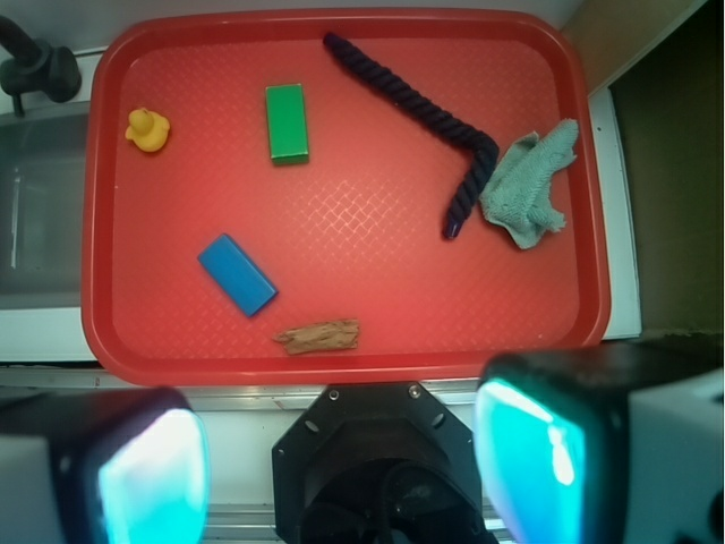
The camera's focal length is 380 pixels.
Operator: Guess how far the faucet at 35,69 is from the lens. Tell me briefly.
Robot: Estimated at 10.8 inches.
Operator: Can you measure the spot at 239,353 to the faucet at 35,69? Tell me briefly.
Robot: That's roughly 11.3 inches.
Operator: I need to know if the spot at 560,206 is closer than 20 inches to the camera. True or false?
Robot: true
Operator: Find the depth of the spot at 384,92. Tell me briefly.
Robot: The spot at 384,92 sits about 12.0 inches away.
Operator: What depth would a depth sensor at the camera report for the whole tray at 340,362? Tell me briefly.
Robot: The whole tray at 340,362 sits about 11.1 inches away.
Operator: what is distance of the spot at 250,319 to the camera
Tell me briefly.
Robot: About 11.5 inches from the camera.
